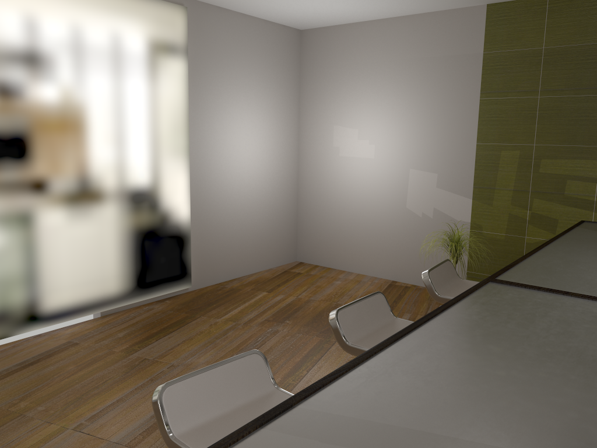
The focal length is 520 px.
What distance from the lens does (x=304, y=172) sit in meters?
6.22

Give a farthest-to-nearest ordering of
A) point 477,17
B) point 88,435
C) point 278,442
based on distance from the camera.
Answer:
point 477,17, point 88,435, point 278,442

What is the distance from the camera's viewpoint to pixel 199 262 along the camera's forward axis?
518cm

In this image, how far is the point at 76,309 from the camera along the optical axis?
4154 millimetres

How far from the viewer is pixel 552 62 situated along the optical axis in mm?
4437

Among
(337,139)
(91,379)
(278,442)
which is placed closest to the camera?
(278,442)

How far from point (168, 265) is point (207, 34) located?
2218 mm

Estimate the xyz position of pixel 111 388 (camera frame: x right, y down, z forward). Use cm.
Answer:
(-114, 100, 314)

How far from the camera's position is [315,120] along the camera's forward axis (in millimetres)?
6033

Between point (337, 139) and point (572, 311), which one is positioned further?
point (337, 139)

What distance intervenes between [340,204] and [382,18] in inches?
80.1

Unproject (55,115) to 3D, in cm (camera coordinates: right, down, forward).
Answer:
(-181, -81, 384)

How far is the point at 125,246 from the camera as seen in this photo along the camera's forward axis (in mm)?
4447

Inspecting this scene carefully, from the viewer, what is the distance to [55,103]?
3828 mm

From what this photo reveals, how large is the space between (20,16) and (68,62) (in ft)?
1.40

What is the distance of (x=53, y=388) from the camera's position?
312 centimetres

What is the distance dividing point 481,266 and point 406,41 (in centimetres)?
237

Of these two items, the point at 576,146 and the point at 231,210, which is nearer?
the point at 576,146

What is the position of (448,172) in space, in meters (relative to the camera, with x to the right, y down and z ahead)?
(1.48, -0.51, 5.13)

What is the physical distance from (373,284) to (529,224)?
5.41 ft

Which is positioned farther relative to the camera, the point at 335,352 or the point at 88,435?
the point at 335,352

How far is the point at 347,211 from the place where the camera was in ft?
19.4

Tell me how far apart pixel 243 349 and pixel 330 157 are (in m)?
2.89
